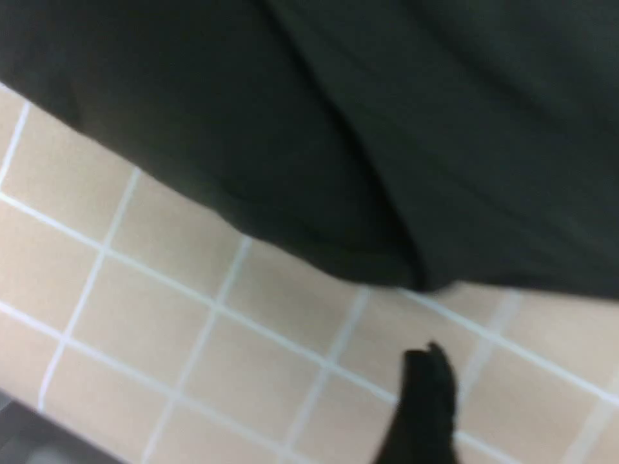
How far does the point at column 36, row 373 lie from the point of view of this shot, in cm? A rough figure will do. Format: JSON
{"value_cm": 25}
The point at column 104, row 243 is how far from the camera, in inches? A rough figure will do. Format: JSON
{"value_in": 9}
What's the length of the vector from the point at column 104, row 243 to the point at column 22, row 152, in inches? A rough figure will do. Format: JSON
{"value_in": 2}
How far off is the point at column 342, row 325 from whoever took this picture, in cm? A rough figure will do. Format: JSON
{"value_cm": 22}
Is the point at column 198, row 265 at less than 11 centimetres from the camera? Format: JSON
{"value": false}
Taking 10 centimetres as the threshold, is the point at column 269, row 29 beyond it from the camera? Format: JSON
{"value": true}
